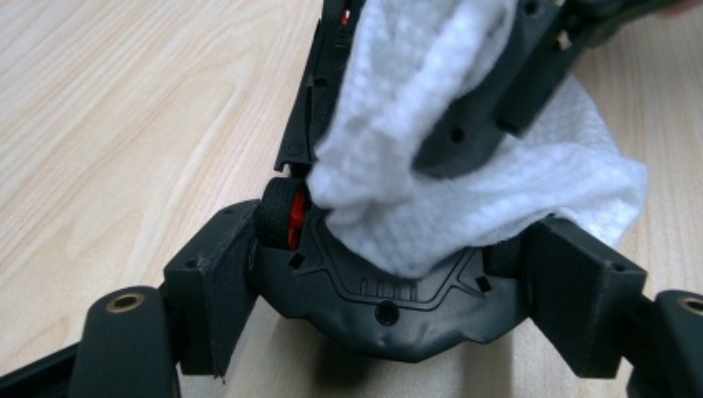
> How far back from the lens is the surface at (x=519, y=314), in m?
about 0.075 m
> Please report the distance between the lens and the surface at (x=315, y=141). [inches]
about 3.5 in
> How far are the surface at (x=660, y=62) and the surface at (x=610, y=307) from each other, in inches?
about 6.7 in
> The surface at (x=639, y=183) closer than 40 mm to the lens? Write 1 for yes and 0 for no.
0
